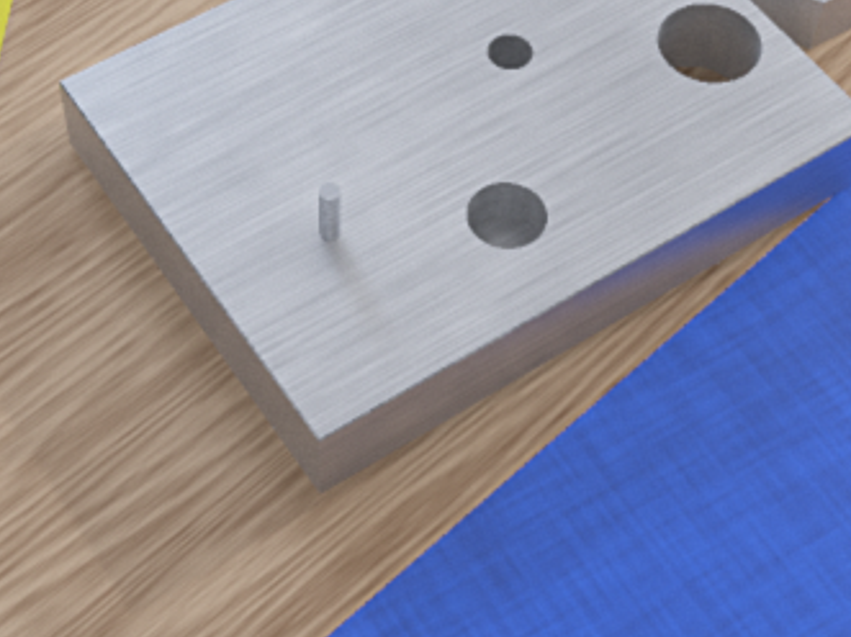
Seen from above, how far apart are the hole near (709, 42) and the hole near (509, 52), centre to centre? 5.4 cm.
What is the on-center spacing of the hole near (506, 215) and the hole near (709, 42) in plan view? 8.0 cm.
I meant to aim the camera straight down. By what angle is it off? 32 degrees.
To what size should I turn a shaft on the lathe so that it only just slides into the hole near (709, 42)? 2.8 cm.
